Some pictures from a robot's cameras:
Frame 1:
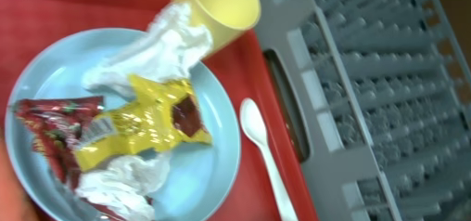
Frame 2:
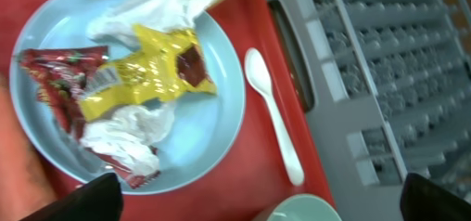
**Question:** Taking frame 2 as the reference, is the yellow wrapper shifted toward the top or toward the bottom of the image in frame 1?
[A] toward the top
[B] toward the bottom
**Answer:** B

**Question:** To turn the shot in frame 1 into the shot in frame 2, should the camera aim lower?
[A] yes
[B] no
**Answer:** A

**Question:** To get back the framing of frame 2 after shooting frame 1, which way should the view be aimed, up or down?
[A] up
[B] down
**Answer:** B

